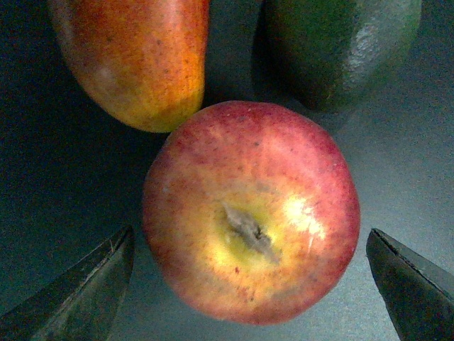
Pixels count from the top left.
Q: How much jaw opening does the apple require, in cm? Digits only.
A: 6.5
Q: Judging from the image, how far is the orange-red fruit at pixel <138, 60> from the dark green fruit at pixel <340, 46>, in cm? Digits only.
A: 7.1
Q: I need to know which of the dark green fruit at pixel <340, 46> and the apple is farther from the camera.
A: dark green fruit
